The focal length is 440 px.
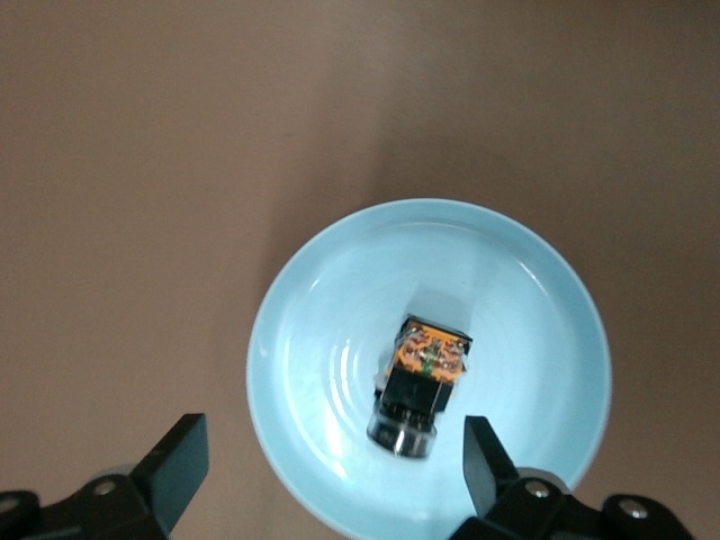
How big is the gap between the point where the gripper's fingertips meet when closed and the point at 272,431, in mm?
83

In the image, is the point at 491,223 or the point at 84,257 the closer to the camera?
the point at 491,223

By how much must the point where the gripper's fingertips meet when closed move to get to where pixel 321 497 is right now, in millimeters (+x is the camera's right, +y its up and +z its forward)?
(-13, -58, 69)

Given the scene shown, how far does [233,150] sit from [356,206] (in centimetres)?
7.7

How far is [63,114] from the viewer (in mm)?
252

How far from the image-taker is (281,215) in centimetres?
24.5

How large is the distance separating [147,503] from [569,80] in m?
0.262

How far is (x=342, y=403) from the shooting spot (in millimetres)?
238

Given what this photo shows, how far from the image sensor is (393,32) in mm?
238

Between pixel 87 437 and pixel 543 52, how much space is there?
340 millimetres

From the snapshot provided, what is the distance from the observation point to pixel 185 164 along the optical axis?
0.813ft

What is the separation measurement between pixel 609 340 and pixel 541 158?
10.5cm

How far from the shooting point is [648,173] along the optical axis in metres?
0.231

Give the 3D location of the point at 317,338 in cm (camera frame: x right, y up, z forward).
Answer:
(-2.5, -3.4, 23.8)

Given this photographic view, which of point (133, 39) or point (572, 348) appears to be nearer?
point (572, 348)

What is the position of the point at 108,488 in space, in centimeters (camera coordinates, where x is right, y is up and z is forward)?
(-6.1, -5.1, 10.3)

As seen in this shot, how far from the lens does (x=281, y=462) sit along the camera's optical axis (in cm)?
23.2

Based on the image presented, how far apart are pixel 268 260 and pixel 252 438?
0.338 feet

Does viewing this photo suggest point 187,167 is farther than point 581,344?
Yes

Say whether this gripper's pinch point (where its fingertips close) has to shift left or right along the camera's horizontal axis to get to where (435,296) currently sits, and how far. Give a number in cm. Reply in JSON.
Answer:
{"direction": "right", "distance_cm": 4.9}

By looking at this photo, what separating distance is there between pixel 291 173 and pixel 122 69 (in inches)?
4.60

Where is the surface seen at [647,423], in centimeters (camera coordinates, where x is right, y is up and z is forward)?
(15.4, -8.1, 23.5)

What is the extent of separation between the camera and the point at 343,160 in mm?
242

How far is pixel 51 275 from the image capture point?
0.255 meters

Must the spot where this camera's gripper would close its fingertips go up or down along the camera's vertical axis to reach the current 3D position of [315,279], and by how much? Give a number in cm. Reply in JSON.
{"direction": "up", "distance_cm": 6.0}
